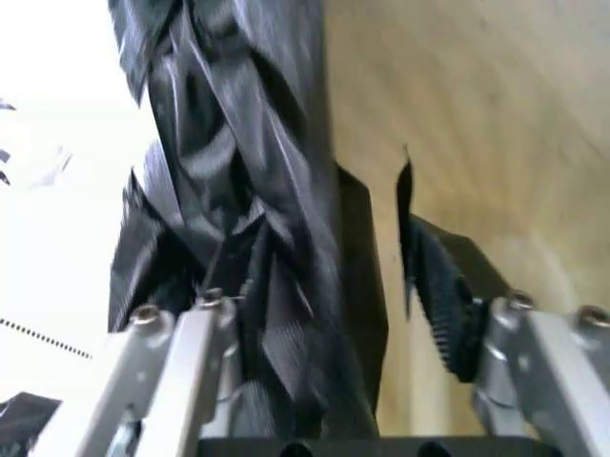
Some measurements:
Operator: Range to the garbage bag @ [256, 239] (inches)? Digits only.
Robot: 4.4
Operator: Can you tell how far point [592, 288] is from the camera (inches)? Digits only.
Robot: 16.0
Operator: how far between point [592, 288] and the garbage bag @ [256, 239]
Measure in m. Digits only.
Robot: 0.502
